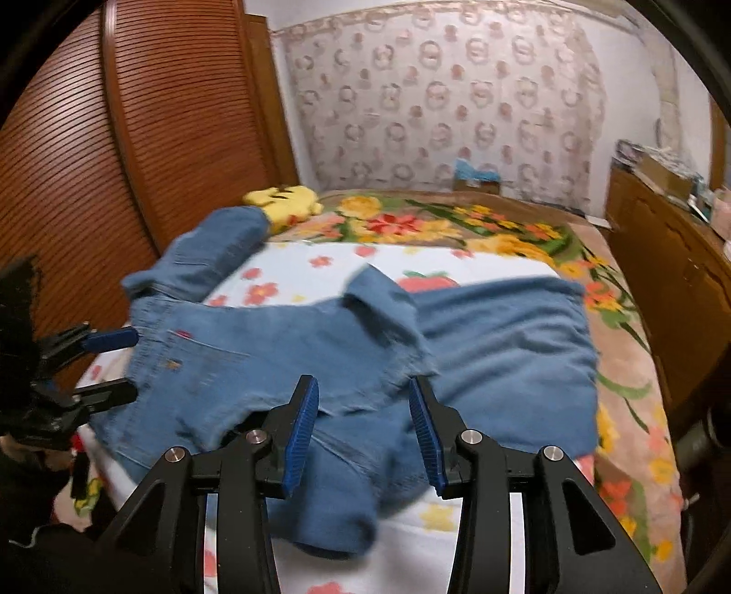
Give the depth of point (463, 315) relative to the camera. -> Somewhere near 27.9 cm.
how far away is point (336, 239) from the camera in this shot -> About 105.6 cm from the camera.
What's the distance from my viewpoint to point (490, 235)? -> Estimated at 96.5 cm.
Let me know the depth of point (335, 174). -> Estimated at 210.2 cm.
